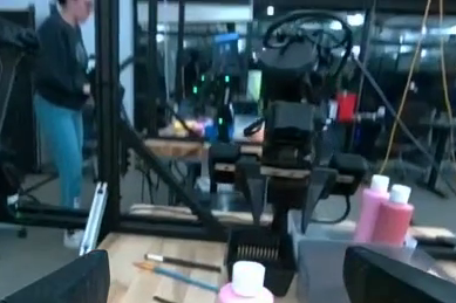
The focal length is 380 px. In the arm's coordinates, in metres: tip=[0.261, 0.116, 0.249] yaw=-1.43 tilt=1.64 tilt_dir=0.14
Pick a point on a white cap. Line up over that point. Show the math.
White cap: at (247, 277)
Spot straight below the gripper: below the image
Offset right in the image ≈ 0.030 m
Offset up in the image ≈ 0.197 m
Image right, in the arm's axes = (cos(yaw), sin(yaw)) = (cos(-1.43), sin(-1.43)) = (0.140, -0.990)
Image up, in the arm's axes = (-sin(yaw), cos(yaw)) = (0.990, 0.140)
Move = offset right × image right + offset up × image up = 0.030 × (0.140, -0.990) + 0.197 × (0.990, 0.140) = (0.199, -0.002) m
New position = tip + move = (0.261, 0.116) + (0.199, -0.002) = (0.460, 0.114) m
Distance to move = √(0.199² + (-0.002)²) = 0.199 m
Lined up before moving (within 0.02 m)? 0.199 ≥ 0.02, so no
